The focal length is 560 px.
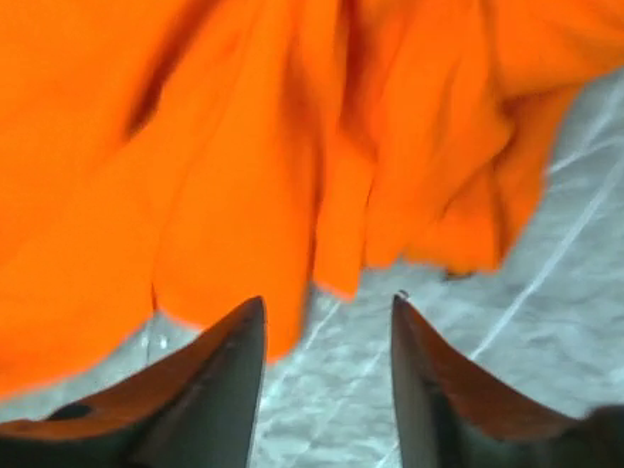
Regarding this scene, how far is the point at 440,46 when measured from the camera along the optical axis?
0.21 metres

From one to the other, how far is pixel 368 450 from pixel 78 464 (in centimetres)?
28.5

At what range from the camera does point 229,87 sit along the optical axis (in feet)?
0.76

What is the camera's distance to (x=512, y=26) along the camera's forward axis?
207mm

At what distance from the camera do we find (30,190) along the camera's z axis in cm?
28.4

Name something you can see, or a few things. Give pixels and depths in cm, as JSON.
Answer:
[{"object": "shirt", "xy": [165, 91], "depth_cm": 25.3}]

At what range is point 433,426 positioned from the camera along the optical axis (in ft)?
0.25

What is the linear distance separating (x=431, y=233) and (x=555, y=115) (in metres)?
0.07

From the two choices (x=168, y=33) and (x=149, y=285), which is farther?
(x=149, y=285)

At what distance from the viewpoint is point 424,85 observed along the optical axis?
213 mm

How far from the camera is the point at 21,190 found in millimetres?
285

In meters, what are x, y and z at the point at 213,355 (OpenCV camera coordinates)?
(-0.018, 0.022, 0.104)

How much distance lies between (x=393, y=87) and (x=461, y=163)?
1.61 inches

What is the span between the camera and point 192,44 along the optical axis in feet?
0.81

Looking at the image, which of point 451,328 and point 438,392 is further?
point 451,328

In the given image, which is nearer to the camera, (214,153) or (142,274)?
(214,153)

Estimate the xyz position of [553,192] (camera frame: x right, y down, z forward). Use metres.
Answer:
(0.114, -0.020, 0.257)

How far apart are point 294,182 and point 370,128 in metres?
0.04
